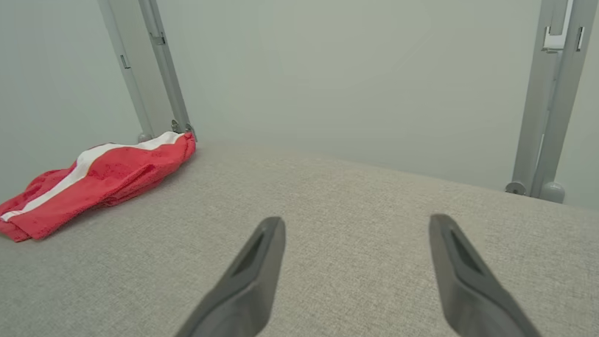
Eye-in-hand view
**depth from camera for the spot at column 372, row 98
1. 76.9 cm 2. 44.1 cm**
1. 76.9 cm

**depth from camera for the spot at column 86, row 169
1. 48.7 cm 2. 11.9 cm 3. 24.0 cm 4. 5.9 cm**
1. 48.7 cm

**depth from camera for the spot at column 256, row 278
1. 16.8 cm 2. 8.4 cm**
2. 8.4 cm

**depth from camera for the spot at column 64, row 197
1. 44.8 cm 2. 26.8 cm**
1. 44.8 cm

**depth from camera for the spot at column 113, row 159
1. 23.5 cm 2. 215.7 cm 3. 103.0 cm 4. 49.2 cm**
4. 49.2 cm

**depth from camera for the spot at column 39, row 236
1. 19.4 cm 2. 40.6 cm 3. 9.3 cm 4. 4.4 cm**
2. 40.6 cm

